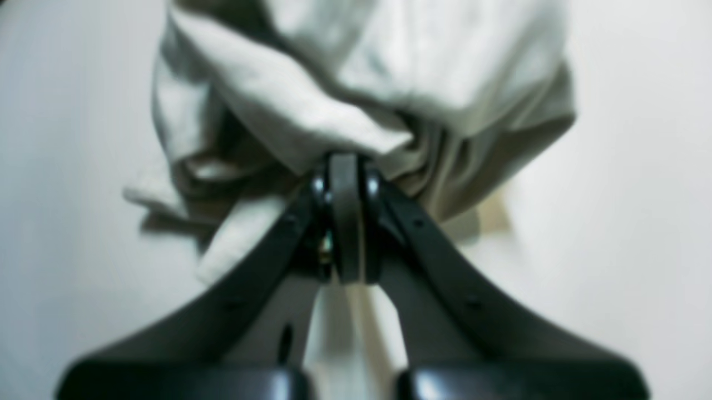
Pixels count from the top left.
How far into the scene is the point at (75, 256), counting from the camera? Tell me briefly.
About 153mm.
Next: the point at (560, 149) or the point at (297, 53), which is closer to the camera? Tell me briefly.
The closer one is the point at (297, 53).
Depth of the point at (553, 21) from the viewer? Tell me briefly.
76mm from the camera.
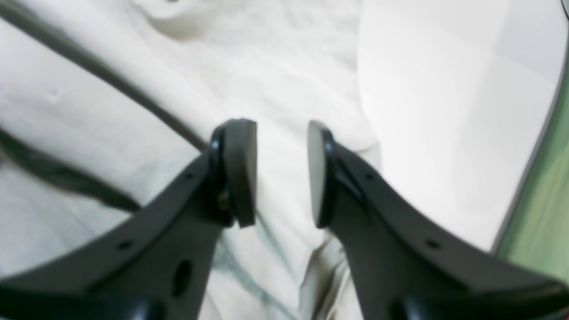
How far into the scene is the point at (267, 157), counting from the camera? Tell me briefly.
About 182mm.
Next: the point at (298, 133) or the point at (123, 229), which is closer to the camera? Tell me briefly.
The closer one is the point at (123, 229).
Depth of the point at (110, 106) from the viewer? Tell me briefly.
147mm from the camera.
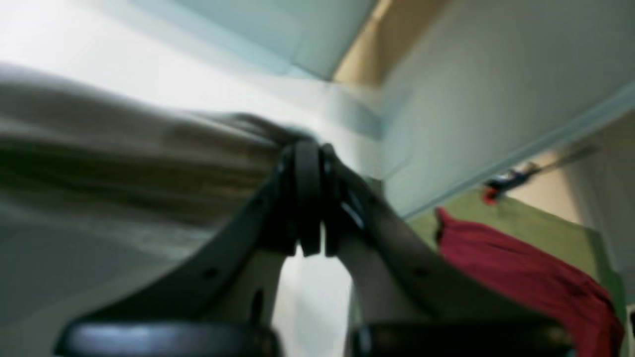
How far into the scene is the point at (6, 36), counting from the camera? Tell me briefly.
About 385mm.
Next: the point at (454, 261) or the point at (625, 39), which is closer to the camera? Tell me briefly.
The closer one is the point at (625, 39).
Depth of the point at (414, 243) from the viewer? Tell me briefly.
67mm from the camera.
